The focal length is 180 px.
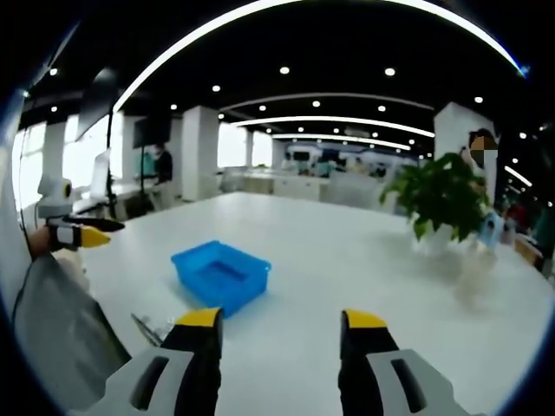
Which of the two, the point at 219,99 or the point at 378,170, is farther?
the point at 378,170

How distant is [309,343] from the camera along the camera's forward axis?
0.701ft

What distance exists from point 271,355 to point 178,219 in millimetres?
681

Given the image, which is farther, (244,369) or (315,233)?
(315,233)

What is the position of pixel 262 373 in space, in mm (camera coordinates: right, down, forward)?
(-21, 182, 165)

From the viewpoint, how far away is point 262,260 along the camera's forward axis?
1.071 ft

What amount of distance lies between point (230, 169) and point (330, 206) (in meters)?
2.326

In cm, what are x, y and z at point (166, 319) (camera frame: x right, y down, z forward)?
(-18.2, 15.6, 22.2)

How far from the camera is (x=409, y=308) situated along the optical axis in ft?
0.841

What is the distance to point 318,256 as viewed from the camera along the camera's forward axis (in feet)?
1.548

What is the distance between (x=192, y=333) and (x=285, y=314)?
0.228m

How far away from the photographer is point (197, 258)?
0.366 metres

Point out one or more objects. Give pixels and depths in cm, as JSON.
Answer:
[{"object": "tweezers", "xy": [146, 328], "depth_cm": 19.1}, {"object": "container", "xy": [220, 274], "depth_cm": 36.1}]

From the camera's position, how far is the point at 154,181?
195.1 cm

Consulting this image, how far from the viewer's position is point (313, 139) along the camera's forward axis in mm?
4897

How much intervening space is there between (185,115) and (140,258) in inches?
173.98

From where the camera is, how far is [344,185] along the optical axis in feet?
5.354
